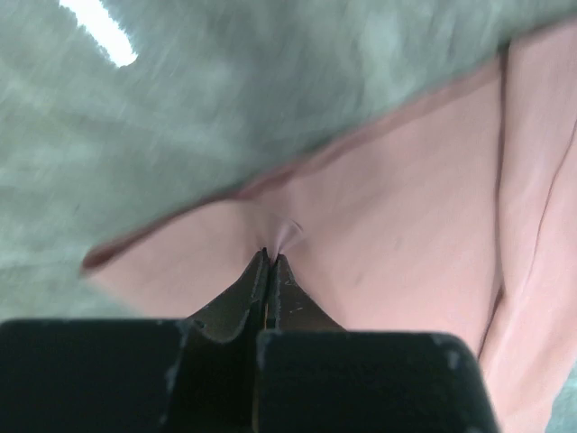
quick check: point [71, 145] or point [500, 395] closer to cam?
Answer:
point [71, 145]
how about point [343, 88], is it farther than 10 inches from the camera
Answer yes or no.
Answer:
No.
Please identify which of point [53, 19] and point [434, 101] is nearest the camera.
Answer:
point [53, 19]
Estimate the camera's range to point [532, 41]. [inches] Just the number.
Answer:
5.4
What is the distance between the camera and point [230, 73] (inches)? Just the number.
Answer:
5.0
